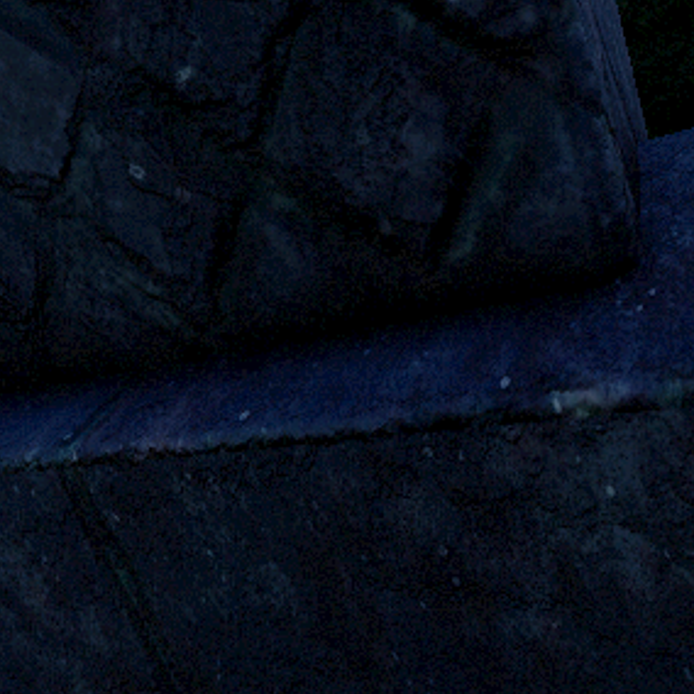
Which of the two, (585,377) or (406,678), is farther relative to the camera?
(406,678)

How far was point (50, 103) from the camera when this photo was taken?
45.3 inches

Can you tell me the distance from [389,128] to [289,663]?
77 centimetres

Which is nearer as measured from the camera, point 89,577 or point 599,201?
point 599,201

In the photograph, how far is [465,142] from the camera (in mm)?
1026

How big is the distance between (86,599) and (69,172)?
27.9 inches

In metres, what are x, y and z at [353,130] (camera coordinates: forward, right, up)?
(1.05, 0.00, 0.29)

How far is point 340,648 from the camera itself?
112cm

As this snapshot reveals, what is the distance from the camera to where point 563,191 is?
3.37 ft

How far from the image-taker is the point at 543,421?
86 centimetres

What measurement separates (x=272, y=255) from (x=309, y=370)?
0.62ft

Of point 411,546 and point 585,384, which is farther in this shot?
point 411,546

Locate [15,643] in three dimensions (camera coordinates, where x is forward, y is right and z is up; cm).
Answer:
(139, -62, -56)

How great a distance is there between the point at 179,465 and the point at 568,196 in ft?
1.98

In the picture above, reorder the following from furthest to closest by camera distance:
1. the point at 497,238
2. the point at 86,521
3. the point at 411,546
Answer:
the point at 86,521
the point at 497,238
the point at 411,546

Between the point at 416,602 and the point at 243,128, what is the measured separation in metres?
0.67

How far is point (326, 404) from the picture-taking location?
1.01 meters

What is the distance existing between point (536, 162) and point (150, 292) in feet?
2.05

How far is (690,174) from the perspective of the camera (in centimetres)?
134

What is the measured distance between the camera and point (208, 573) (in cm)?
113

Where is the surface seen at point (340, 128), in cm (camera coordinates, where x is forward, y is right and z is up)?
(106, -1, 29)

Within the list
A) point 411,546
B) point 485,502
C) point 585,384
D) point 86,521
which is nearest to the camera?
point 585,384

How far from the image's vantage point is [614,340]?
0.93 meters
